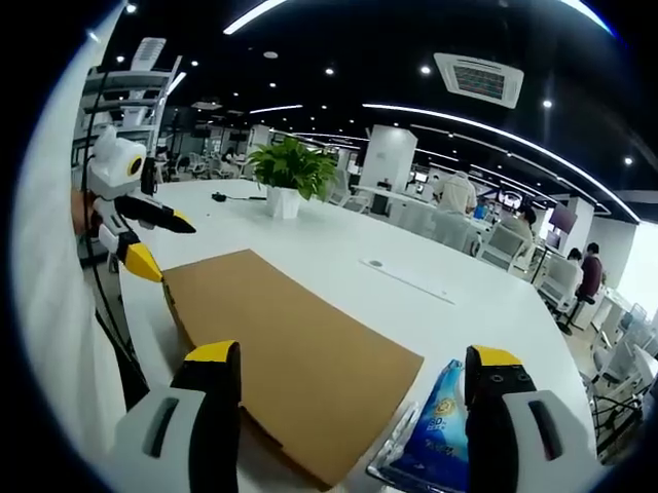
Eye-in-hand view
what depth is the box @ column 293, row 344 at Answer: about 17.5 cm
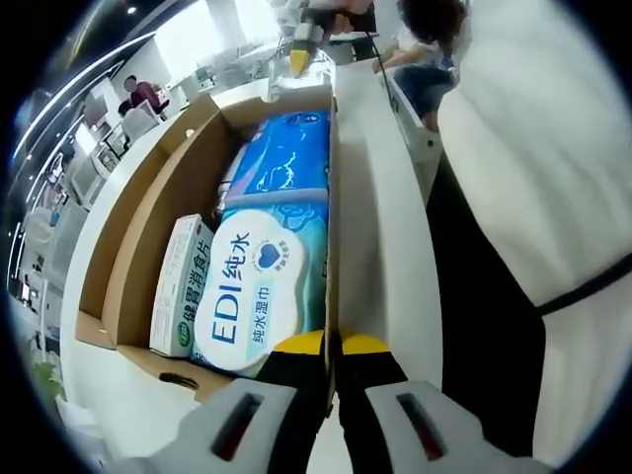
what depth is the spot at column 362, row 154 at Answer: about 25.8 cm
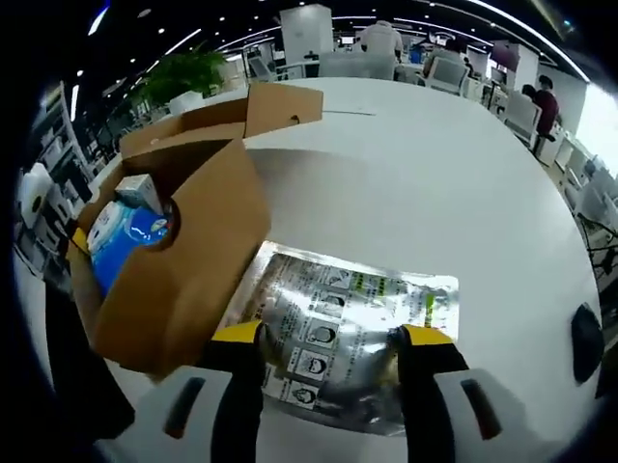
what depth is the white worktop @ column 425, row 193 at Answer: about 19.9 cm
